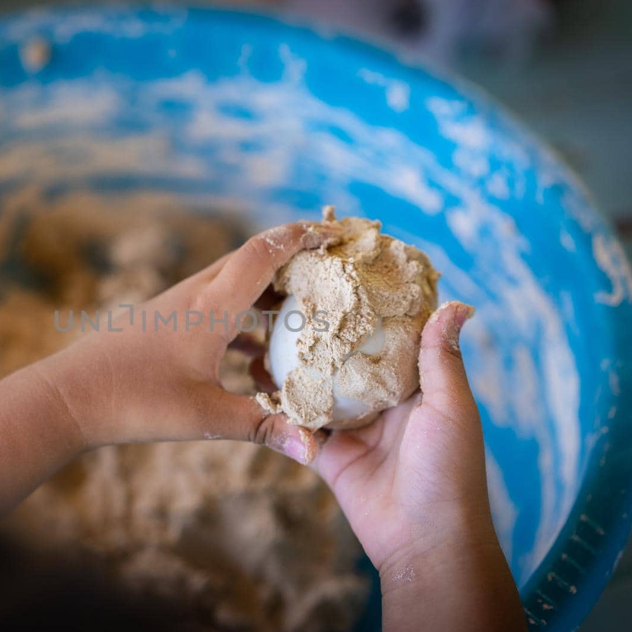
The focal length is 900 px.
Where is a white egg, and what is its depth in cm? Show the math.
Pixel: (291, 354)
Edges: (273, 324), (369, 407)
Size in the image = √((369 - 273)² + (407 - 324)²) = 127 px
Real size ≈ 4.6 cm
Distance from the camera = focal length · real size / size in the image = 900 · 4.6 / 127 = 32.6 cm
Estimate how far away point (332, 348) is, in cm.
31.3
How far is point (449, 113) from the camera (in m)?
0.433
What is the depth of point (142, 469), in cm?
43.8
